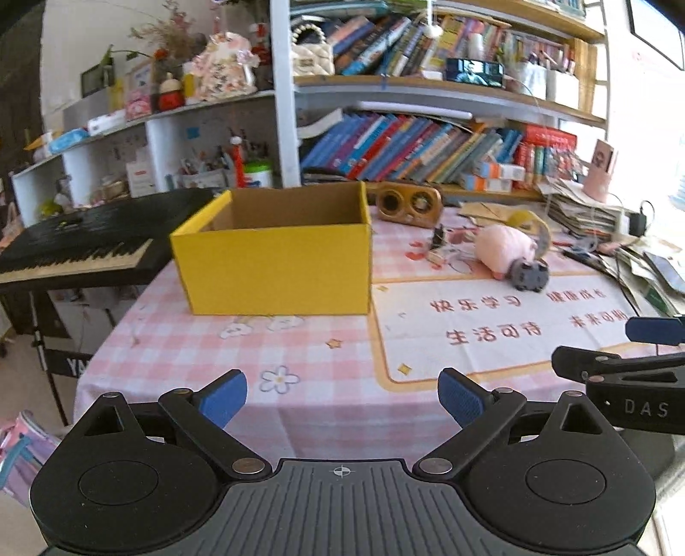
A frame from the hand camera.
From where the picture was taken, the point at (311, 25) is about 56.1 centimetres away.
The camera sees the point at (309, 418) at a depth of 29.2 centimetres.
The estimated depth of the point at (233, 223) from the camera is 55.1 centimetres.
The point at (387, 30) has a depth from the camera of 58.4 centimetres.
